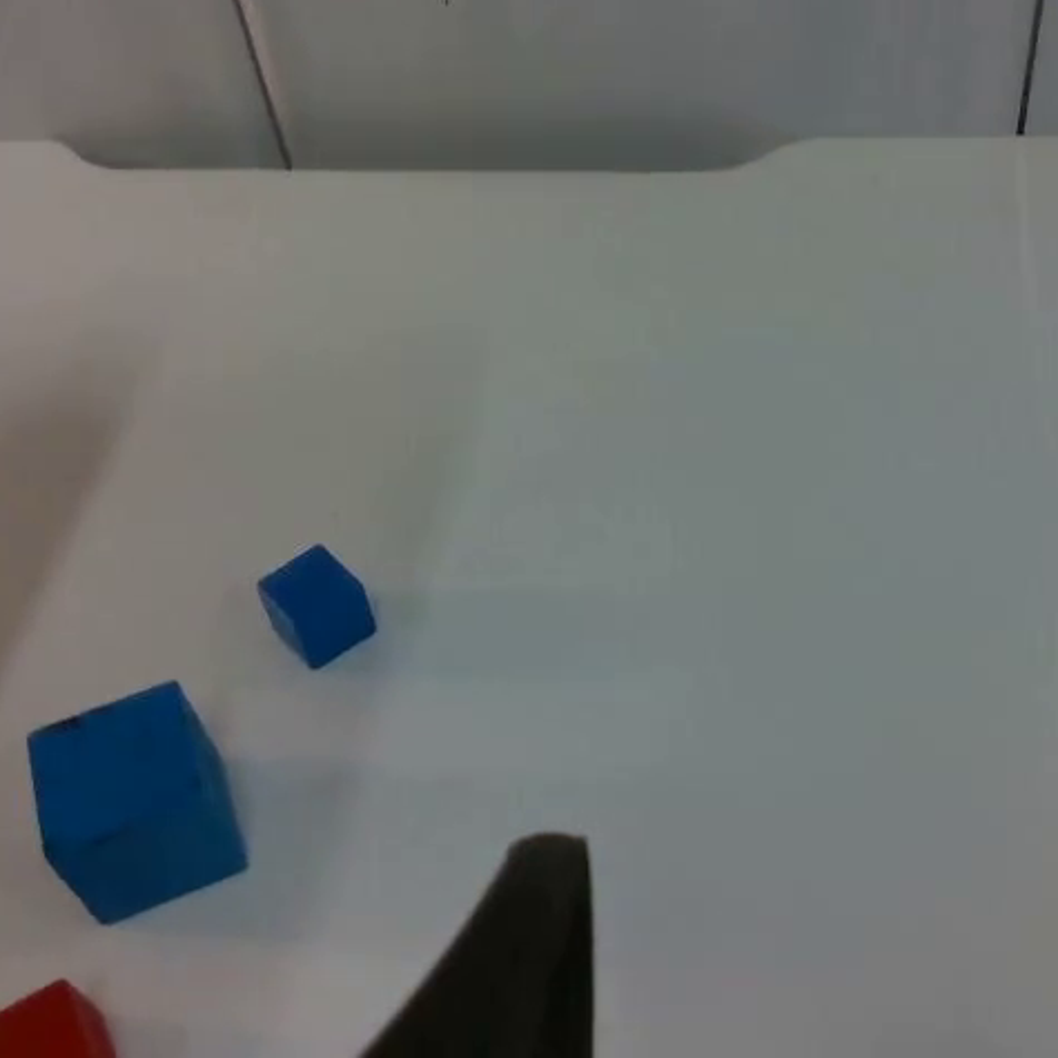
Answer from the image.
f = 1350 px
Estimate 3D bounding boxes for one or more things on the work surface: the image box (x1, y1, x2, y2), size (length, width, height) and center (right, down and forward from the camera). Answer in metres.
blue cube: [27, 682, 247, 924]; [0.054, 0.051, 0.049]; [-0.125, 0.093, 0.464] m
blue cube: [258, 546, 376, 668]; [0.034, 0.030, 0.029]; [-0.078, 0.033, 0.523] m

